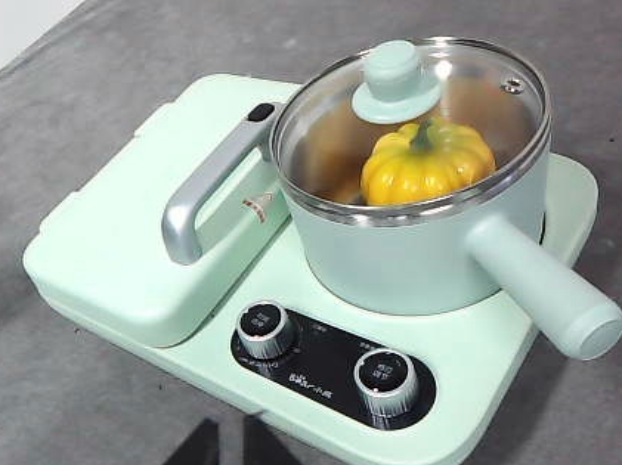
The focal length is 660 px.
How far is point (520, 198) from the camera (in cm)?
35.4
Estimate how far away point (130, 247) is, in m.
0.468
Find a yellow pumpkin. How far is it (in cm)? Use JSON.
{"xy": [430, 158], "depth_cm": 41.2}
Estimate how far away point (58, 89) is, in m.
0.860
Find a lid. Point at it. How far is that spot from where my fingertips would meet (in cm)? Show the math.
Where the fingertips would meet: at (232, 441), depth: about 12.3 cm
Lid: at (336, 124), depth: about 43.8 cm
Ahead = object depth - fingertip depth = 43.8 - 12.3 = 31.5 cm
Right of the fingertips: about 7.0 cm
Down from the fingertips: about -13.3 cm
Straight-line distance = sqrt(ahead^2 + right^2 + down^2) = sqrt(31.5^2 + 7.0^2 + (-13.3)^2) = 34.9 cm
